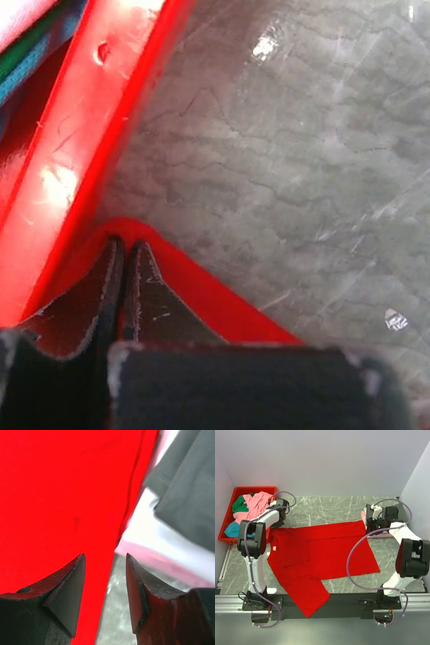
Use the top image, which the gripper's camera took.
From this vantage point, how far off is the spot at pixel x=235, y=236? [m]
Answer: 0.16 m
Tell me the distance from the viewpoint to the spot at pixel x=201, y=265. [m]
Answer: 0.17 m
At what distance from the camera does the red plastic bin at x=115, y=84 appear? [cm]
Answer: 8 cm
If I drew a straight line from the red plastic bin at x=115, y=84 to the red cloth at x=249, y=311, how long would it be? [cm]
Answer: 10 cm
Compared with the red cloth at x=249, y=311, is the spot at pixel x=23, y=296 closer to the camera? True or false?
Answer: true
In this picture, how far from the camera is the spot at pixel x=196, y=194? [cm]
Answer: 16 cm
